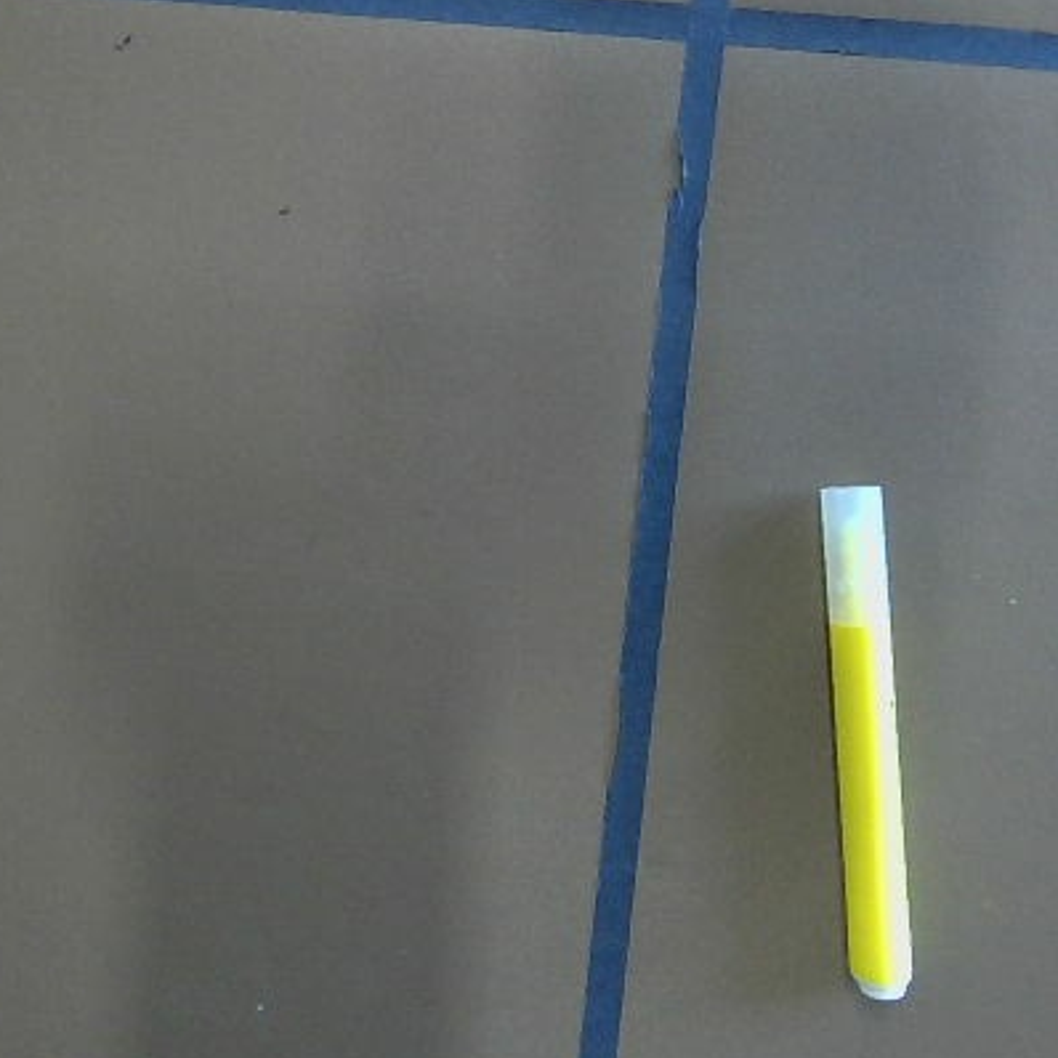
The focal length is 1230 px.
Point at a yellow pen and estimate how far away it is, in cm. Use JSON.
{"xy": [867, 737], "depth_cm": 32.2}
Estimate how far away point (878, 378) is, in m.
0.328
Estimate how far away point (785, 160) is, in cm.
33.0
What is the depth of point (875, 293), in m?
0.328
